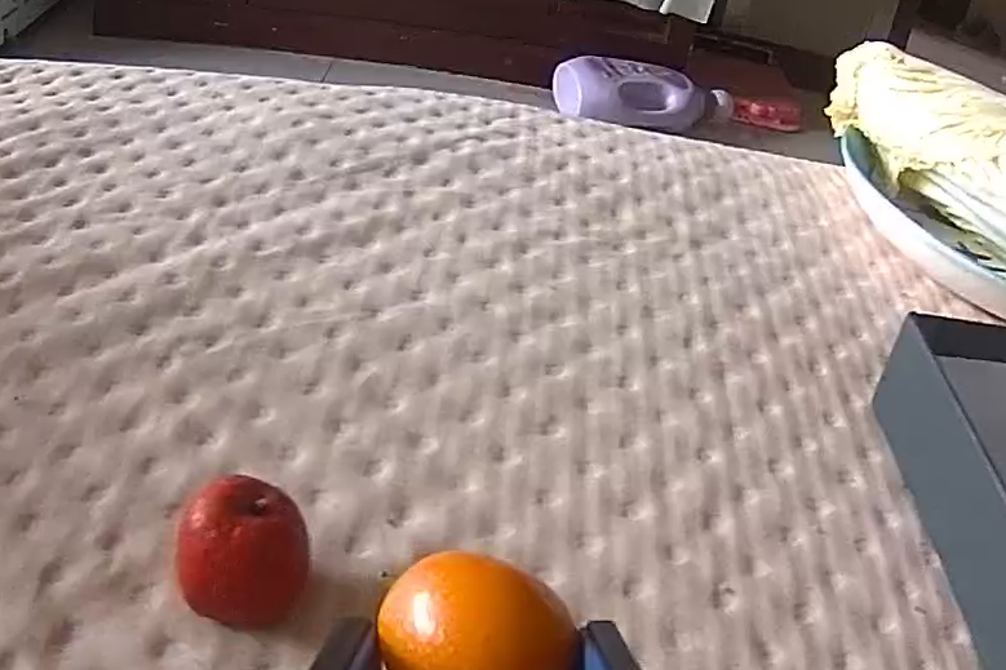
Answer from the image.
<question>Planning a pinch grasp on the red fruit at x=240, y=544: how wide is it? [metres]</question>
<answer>About 0.032 metres.</answer>
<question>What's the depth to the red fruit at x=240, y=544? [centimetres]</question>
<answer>About 21.5 centimetres.</answer>
